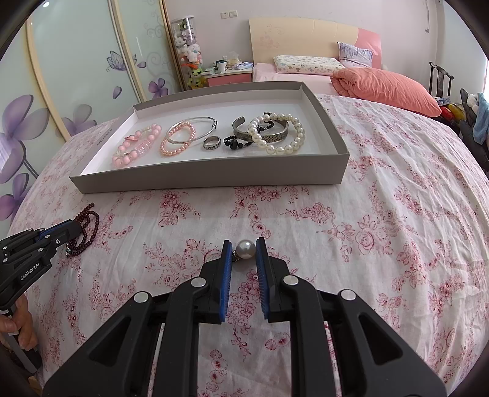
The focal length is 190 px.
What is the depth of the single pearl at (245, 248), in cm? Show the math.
Physical span: about 1.3 cm
Edges: (243, 239), (247, 258)
Apparent span = sqrt((247 - 243)^2 + (258 - 239)^2) = 19 px
Distance from the camera = focal length * physical span / apparent span = 190 * 1.3 / 19 = 13.0 cm
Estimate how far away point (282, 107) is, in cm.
25.7
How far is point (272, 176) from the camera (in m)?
0.151
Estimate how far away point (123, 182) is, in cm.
16.6
